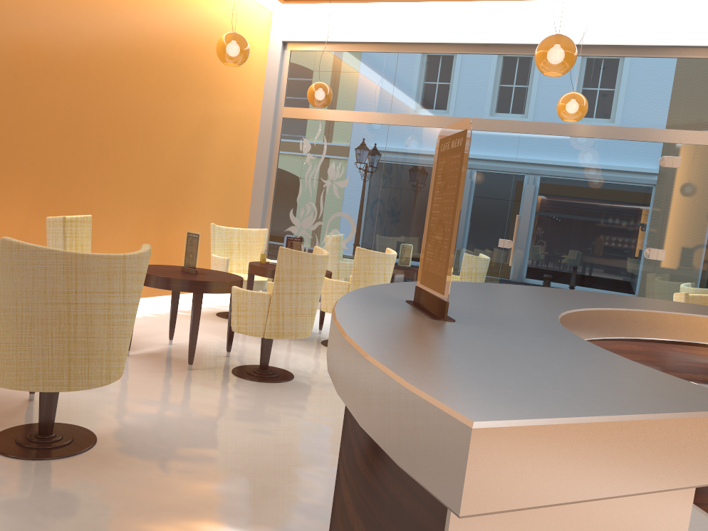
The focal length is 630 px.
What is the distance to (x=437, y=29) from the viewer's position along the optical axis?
766cm

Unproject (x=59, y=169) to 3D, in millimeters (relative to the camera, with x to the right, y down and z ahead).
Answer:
(-2670, -875, 5709)

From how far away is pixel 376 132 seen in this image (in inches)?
318

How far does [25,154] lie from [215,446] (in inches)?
137

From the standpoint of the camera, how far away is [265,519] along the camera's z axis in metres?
2.60

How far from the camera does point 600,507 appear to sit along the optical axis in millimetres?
823

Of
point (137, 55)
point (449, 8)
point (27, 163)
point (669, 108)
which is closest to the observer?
point (27, 163)

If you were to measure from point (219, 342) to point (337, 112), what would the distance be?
12.6 ft

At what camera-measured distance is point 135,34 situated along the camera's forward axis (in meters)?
6.32

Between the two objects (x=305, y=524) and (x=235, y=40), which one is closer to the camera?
(x=305, y=524)

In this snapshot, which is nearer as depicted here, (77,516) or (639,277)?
(77,516)

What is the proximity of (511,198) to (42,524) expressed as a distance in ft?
20.3

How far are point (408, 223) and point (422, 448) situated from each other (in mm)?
7303

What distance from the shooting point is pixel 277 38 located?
8.50 meters

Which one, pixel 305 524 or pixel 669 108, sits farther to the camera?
pixel 669 108

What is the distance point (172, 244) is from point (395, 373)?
688 cm

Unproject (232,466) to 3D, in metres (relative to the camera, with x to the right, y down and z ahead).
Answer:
(-0.59, 0.99, 3.09)

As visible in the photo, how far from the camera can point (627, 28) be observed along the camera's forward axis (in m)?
6.85

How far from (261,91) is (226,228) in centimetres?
233

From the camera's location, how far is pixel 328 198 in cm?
835

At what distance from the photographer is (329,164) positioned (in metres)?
8.34

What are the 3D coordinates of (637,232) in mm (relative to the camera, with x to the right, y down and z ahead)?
(3098, -362, 6936)

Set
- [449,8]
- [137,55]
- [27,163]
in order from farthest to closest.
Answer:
[449,8], [137,55], [27,163]
